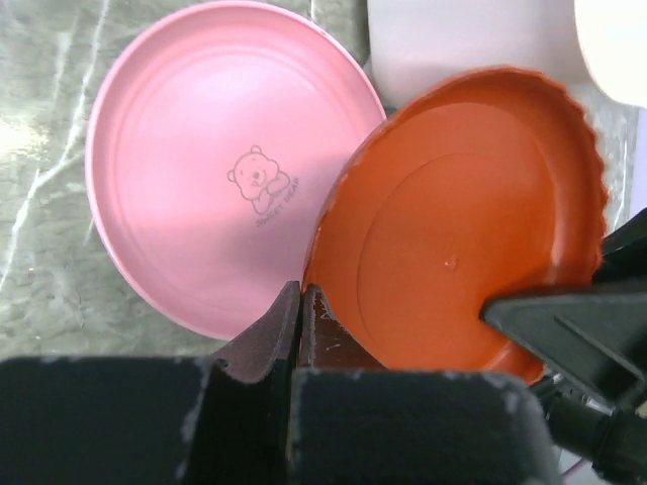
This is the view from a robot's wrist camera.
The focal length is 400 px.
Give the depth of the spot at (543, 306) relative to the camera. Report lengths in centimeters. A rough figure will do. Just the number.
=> 20
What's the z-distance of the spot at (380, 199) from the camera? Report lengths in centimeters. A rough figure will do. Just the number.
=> 16
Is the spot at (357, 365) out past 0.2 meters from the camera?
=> No.
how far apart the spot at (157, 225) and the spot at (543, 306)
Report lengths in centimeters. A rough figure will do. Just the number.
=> 22
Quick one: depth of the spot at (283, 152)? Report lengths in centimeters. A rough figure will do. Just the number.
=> 27
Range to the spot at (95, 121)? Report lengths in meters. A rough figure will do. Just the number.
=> 0.18
